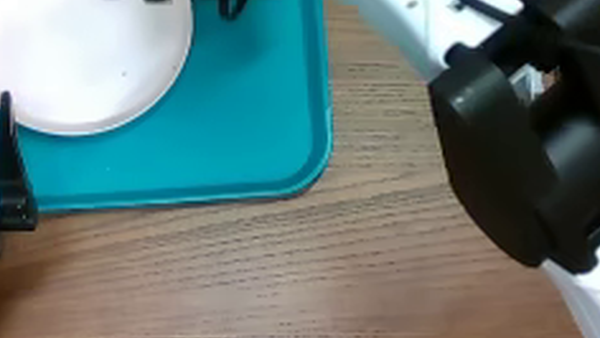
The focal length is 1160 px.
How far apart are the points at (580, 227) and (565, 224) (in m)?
0.013
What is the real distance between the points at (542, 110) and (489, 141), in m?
0.068
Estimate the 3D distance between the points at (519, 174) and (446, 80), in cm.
5.7
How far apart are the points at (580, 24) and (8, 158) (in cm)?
35.4
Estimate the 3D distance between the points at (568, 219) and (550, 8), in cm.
10.3
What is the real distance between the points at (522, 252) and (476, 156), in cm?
7.1
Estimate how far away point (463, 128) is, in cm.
52.1
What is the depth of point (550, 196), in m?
0.550
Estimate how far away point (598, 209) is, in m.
0.563
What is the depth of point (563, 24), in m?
0.528
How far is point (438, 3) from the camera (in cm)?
55.6
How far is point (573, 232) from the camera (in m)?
0.557
